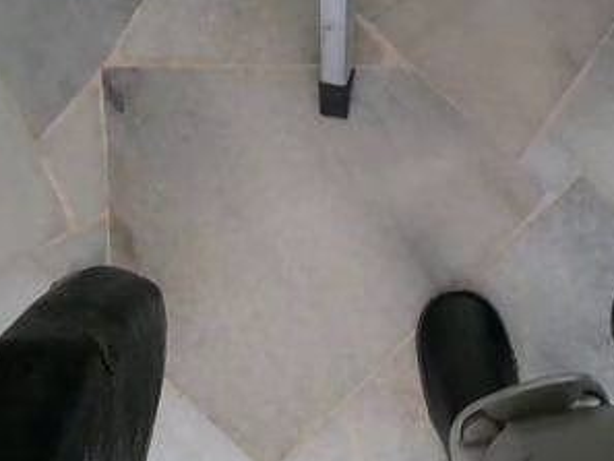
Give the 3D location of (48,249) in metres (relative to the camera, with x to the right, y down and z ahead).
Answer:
(-0.203, 0.014, 0.662)

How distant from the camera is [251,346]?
64.0cm

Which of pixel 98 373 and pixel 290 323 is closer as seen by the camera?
pixel 98 373

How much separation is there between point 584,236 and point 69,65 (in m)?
0.416

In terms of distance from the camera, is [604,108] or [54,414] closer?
[54,414]

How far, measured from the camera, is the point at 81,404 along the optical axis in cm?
6.9

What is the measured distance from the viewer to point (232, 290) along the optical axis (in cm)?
64.2

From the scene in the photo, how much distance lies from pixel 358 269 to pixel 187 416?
17.6 cm

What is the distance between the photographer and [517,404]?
1.209 feet

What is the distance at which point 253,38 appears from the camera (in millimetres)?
637

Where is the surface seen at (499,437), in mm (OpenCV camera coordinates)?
(81, 87, 346)

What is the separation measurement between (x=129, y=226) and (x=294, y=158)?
0.140m

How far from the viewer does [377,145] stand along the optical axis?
2.054 ft

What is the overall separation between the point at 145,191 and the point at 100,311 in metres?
0.579

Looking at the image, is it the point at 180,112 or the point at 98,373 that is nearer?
the point at 98,373

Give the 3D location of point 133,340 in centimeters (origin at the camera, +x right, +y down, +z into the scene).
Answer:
(-1.7, 1.1, 8.5)

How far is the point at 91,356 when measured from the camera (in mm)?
74

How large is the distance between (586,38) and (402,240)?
0.664 feet

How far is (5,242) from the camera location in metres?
0.667

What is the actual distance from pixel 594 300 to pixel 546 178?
0.097 metres

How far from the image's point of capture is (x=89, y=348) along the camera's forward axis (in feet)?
0.246
